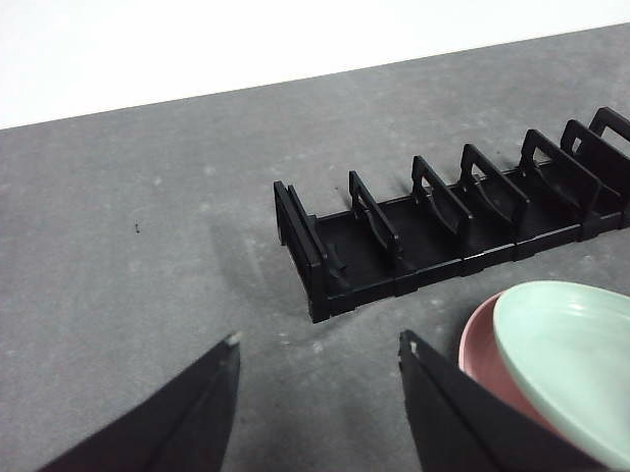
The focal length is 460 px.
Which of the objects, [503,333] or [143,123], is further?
[143,123]

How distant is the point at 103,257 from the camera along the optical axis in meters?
0.49

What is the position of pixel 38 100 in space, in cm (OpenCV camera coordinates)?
(-39.3, -19.3, 66.7)

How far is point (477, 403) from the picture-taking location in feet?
0.28

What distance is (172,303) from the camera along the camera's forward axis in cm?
44.6

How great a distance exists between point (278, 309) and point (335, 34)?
0.49m

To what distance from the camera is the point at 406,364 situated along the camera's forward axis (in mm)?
112

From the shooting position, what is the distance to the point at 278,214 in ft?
1.55

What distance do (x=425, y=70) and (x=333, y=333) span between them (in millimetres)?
537

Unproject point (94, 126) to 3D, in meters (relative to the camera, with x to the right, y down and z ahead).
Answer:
(-0.316, -0.157, 0.672)

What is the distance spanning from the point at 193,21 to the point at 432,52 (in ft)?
1.33

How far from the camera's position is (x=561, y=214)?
49.9 centimetres

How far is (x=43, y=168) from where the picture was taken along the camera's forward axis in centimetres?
60.4

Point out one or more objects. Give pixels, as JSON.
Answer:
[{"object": "rack", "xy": [456, 220]}]

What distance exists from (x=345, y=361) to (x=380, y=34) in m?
0.57

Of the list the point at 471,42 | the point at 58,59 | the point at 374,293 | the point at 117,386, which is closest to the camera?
the point at 117,386

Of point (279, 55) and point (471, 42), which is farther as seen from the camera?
point (471, 42)

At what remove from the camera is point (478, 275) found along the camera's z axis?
461 millimetres
